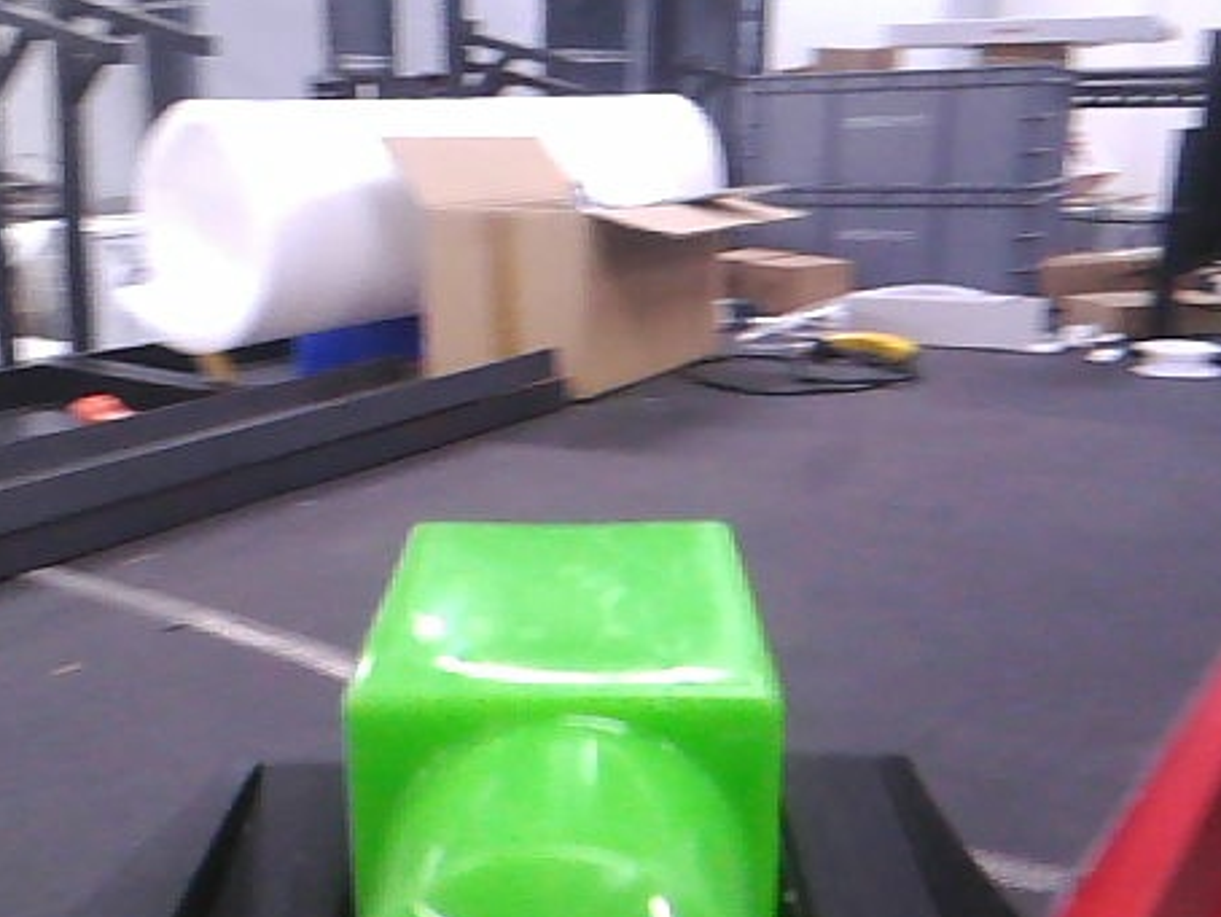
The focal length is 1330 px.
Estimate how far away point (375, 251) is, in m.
1.841
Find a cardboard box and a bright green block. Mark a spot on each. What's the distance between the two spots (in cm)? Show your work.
Cardboard box: at (609, 286), depth ≈ 168.7 cm
Bright green block: at (566, 713), depth ≈ 9.8 cm
Gap in the image plane ≈ 26.3 cm
Depth gap = 168.7 - 9.8 = 158.9 cm
Total distance = √(gap in the image plane² + depth gap²) = √(26.3² + 158.9²) = 161.1 cm
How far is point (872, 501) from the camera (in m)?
1.290
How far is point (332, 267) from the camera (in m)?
1.808
